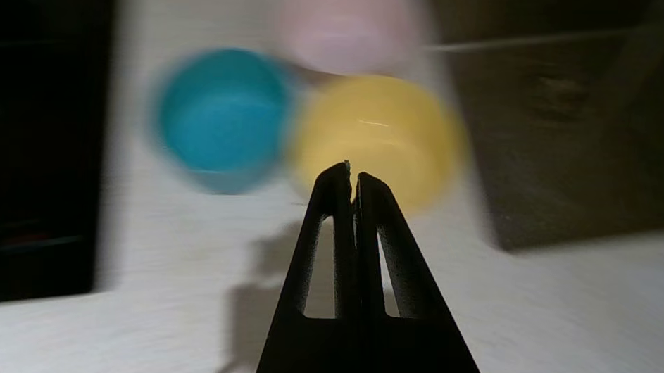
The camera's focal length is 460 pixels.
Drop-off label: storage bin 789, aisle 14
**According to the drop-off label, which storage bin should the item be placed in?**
The item should be placed in storage bin 789.

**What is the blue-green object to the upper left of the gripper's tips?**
It appears to be a teal bowl.

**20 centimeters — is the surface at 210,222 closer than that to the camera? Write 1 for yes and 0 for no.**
0

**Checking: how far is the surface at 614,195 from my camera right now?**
Around 38.1 centimeters.

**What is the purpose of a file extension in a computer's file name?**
A file extension indicates the format of a file, which helps the computer choose a suitable program to open it.

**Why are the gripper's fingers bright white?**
They are black, not white.

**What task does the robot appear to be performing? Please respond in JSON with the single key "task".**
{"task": "reaching toward a group of colored bowls, possibly to pick one up"}

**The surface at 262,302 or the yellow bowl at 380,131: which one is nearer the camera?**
The surface at 262,302 is nearer.

